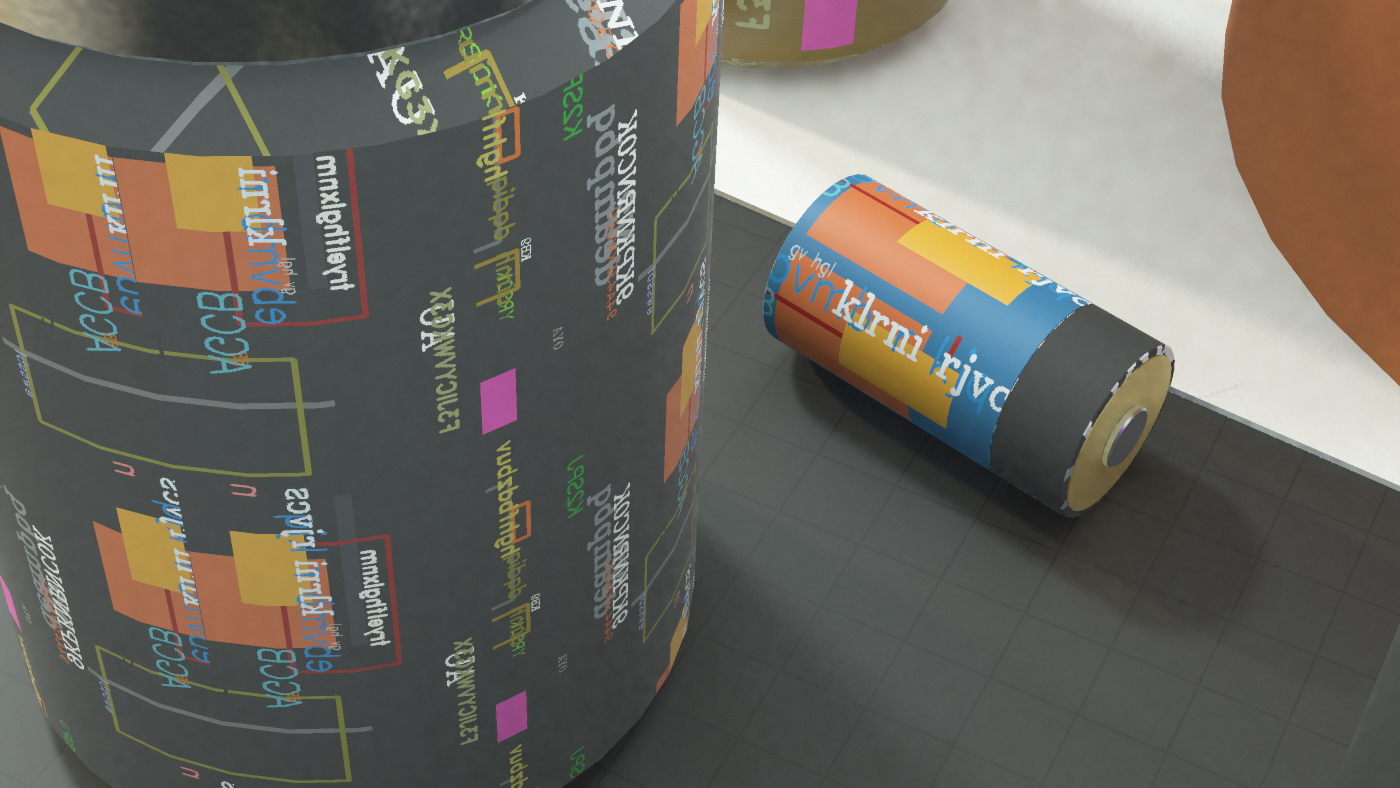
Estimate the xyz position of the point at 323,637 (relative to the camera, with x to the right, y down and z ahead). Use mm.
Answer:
(-38, 25, 235)

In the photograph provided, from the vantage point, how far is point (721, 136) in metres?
0.361

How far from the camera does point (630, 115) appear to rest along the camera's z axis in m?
0.207

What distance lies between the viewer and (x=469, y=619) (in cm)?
24.0

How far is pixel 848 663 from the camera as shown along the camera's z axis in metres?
0.293

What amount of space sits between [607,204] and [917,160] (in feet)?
0.505

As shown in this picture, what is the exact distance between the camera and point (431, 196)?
197mm

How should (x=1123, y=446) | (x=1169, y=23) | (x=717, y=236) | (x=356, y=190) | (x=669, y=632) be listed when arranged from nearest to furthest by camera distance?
(x=356, y=190), (x=669, y=632), (x=1123, y=446), (x=717, y=236), (x=1169, y=23)

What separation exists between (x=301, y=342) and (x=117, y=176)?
0.075ft

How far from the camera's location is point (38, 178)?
19.5cm

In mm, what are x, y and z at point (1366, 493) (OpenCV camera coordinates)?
(90, 13, 316)

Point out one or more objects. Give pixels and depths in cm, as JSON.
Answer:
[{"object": "battery", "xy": [967, 343], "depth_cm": 30.1}]

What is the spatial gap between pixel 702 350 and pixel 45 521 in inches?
2.83

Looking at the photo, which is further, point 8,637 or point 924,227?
point 924,227

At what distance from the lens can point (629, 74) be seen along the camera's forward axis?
20.4cm

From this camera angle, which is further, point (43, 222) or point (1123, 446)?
point (1123, 446)

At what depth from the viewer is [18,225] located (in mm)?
201
